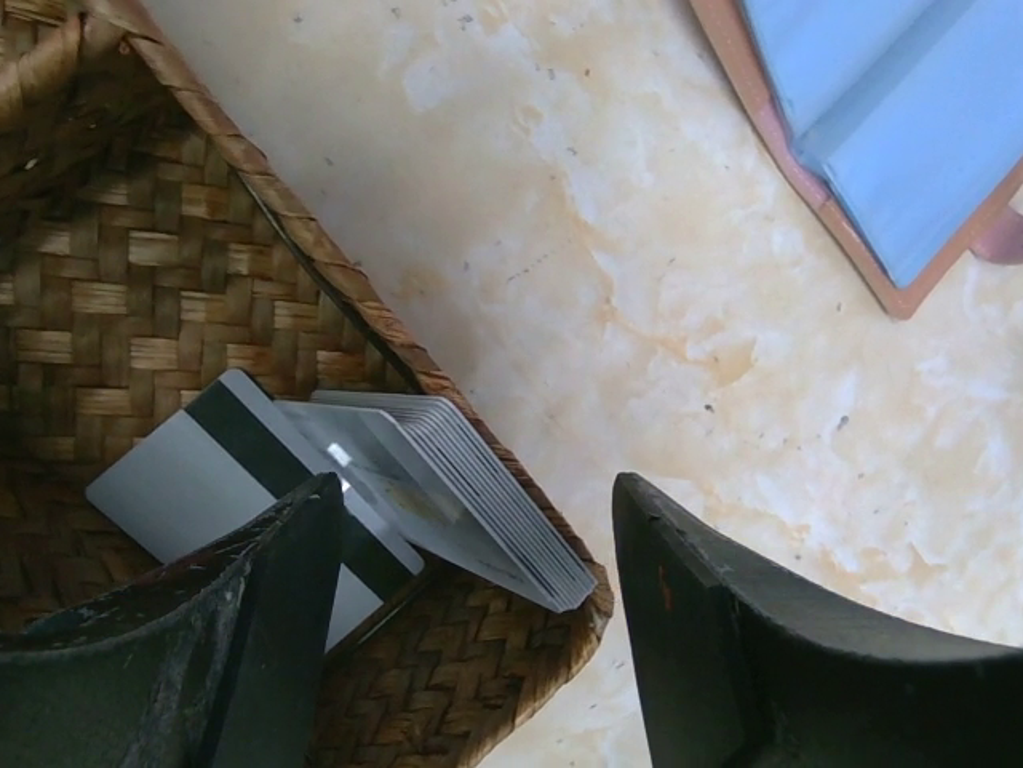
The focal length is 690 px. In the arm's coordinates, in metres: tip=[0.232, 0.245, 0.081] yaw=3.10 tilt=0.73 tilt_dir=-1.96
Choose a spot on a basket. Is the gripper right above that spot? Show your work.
Basket: pixel (79, 256)
Spot straight below the gripper: (477, 484)
Error right in the image ≈ -0.087 m
Error up in the image ≈ 0.047 m
Image right, in the arm's axes = (cos(yaw), sin(yaw)) = (cos(3.10), sin(3.10)) = (-0.999, 0.042)
Image up, in the arm's axes = (-sin(yaw), cos(yaw)) = (-0.042, -0.999)
Move = error right · image right + error up · image up = -0.087 · (-0.999, 0.042) + 0.047 · (-0.042, -0.999) = (0.085, -0.051) m
Goal = tip + move = (0.232, 0.245) + (0.085, -0.051) = (0.317, 0.194) m
Distance to move = √(0.085² + (-0.051)²) = 0.099 m
Lined up (within 0.02 m)? 0.099 ≥ 0.02, so no
